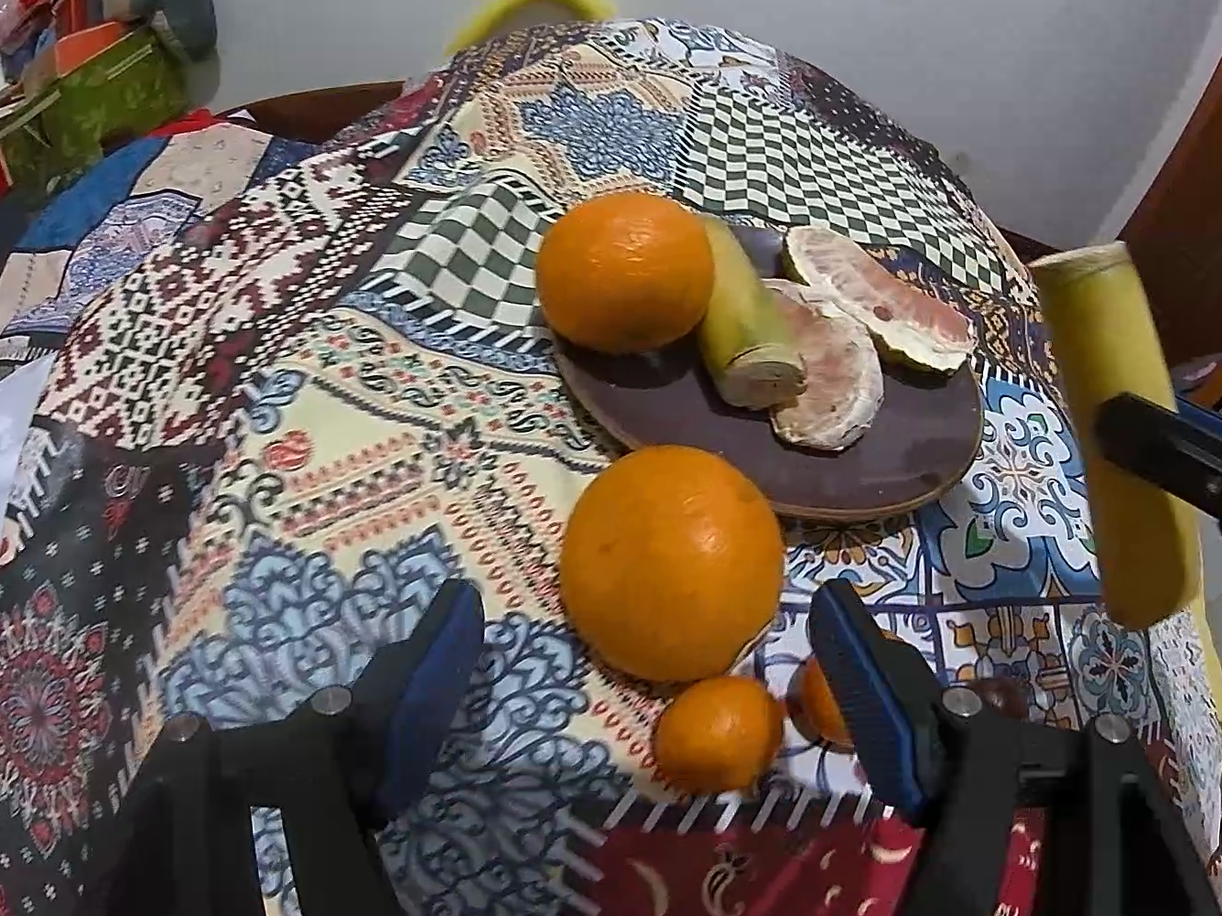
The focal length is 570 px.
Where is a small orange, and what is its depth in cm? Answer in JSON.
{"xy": [625, 267], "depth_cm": 18.3}
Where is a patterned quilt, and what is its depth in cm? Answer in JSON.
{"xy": [315, 412], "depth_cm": 16.3}
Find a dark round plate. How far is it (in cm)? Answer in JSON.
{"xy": [920, 441], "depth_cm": 21.5}
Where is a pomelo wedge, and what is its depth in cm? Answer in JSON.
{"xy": [910, 325], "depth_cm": 24.1}
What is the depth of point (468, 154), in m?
0.31
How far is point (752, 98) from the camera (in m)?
0.44
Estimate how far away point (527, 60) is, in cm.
43.6
